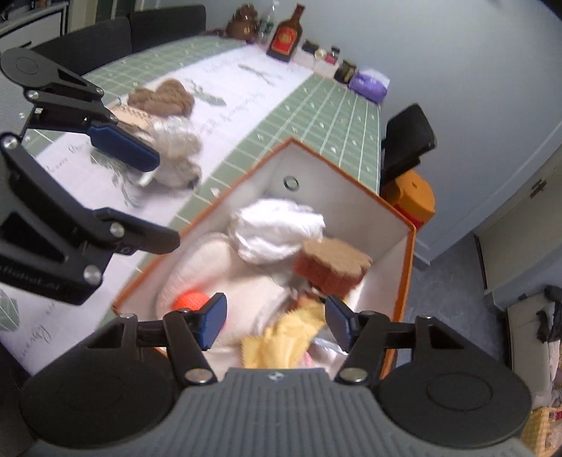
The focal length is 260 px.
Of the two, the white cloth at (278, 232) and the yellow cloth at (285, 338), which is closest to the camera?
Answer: yellow cloth
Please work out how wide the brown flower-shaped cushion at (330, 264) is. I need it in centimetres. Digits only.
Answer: 7.9
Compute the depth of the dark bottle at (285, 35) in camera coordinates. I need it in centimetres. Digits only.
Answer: 76.3
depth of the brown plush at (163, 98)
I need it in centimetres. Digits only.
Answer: 38.5
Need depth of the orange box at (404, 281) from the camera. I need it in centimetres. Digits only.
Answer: 26.8
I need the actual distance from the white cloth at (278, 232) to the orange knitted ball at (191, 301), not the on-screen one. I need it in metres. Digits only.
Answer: 0.124
